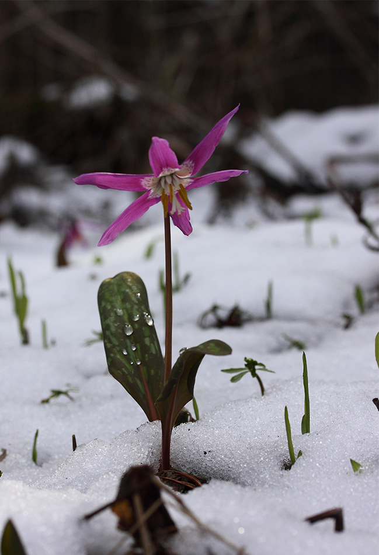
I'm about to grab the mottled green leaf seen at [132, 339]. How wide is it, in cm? Approximately 1.8 centimeters.
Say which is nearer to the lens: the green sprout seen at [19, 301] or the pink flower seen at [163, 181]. Going with the pink flower.
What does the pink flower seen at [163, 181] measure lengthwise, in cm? around 6.2 centimeters
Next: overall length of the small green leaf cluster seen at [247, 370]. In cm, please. It measures roughly 2.0 centimeters.
